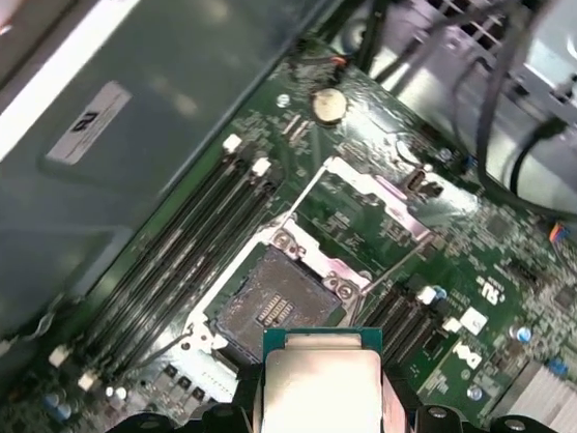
<question>Range to pixel 81,12?</question>
<answer>9.2 centimetres.</answer>
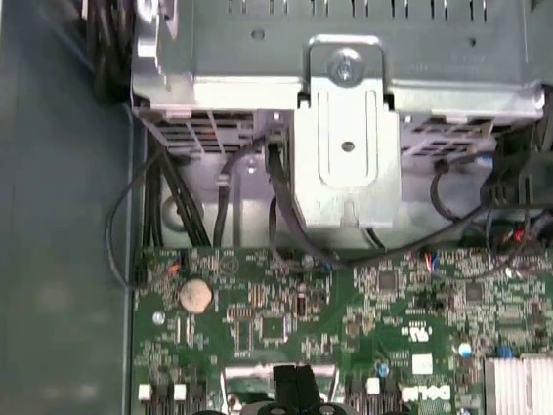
<question>Range to pixel 459,276?</question>
<answer>25.4 centimetres.</answer>
